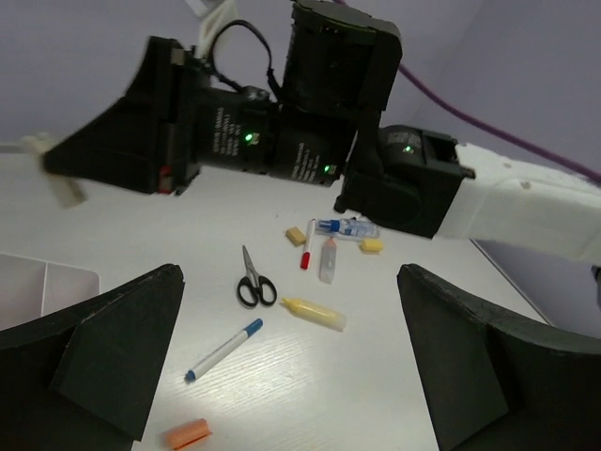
When the spot at pixel [132, 73] and the spot at pixel [9, 259] are compared by camera distance, the farther is the spot at pixel [132, 73].
The spot at pixel [9, 259] and the spot at pixel [448, 179] sit about 39.6 centimeters from each other.
The camera depth at the spot at pixel [155, 187] is 25.0 centimeters.
Seen from the camera, the spot at pixel [479, 80] lies at a depth of 84.6 centimeters.
Between the spot at pixel [409, 110] and the spot at pixel [368, 93], the greater distance from the camera belongs to the spot at pixel [409, 110].
The camera sees the spot at pixel [448, 179] at a depth of 24.3 centimeters.
